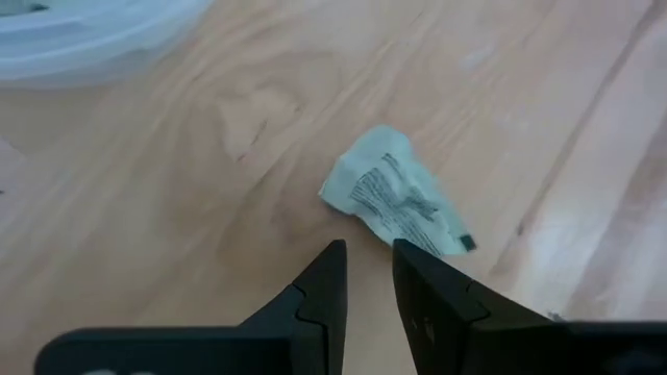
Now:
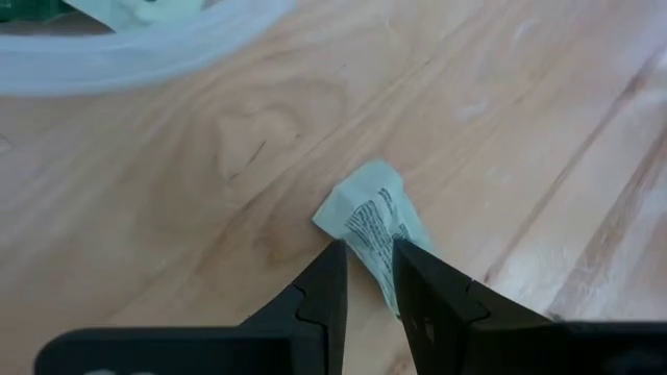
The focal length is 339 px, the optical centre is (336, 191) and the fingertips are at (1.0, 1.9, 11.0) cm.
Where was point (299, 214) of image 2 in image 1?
[309, 187]
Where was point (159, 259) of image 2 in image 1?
[181, 247]
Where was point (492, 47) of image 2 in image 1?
out of view
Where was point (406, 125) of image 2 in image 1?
[408, 83]
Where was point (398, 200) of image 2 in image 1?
[406, 163]
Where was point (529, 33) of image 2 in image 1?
out of view
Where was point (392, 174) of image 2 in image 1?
[396, 137]
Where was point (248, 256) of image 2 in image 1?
[267, 234]
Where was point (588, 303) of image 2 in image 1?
[639, 242]
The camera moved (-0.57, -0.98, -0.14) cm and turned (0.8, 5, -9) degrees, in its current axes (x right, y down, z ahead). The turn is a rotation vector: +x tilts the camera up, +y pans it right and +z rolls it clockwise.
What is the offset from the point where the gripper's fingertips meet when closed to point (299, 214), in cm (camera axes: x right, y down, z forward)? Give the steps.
Same point in image 1: (309, 187)
Lens distortion: small
Corrected for the turn = (309, 187) rotated by (-0.8, -5, 9) degrees = (280, 185)
Disparity in y = 185 − 214 = -29 px
Pixels from centre = 185 − 191 = -6 px
Depth = (focal length × move down − pixels from centre × move ahead) / disparity = (339 × (-0.98) − (-6) × (-0.14)) / (-29) = (-332.22 − 0.84) / (-29) = -333.06 / (-29) = 11.5 cm
Right of the camera = (x − centre x) × depth / focal length = (299 − 336) × 11.5 / 339 = -1.3 cm
Down from the camera = (y − centre y) × depth / focal length = (214 − 191) × 11.5 / 339 = 0.8 cm
From the fingertips = (right, down, depth) − fingertips = (-1.3, 0.8, 11.5) − (1.0, 1.9, 11.0) = (-2.3, -1.1, 0.5) cm
Between the fingers? maybe
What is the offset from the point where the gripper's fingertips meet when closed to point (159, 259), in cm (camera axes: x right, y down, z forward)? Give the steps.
Same point in image 1: (181, 247)
Lens distortion: small
Corrected for the turn = (181, 247) rotated by (-0.8, -5, 9) degrees = (136, 226)
Disparity in y = 226 − 259 = -33 px
Pixels from centre = 226 − 191 = 35 px
Depth = (focal length × move down − pixels from centre × move ahead) / disparity = (339 × (-0.98) − 35 × (-0.14)) / (-33) = (-332.22 − (-4.9)) / (-33) = -327.32 / (-33) = 9.9 cm
Right of the camera = (x − centre x) × depth / focal length = (159 − 336) × 9.9 / 339 = -5.2 cm
Down from the camera = (y − centre y) × depth / focal length = (259 − 191) × 9.9 / 339 = 2.0 cm
From the fingertips = (right, down, depth) − fingertips = (-5.2, 2.0, 9.9) − (1.0, 1.9, 11.0) = (-6.2, 0.1, -1.1) cm
Between the fingers? no
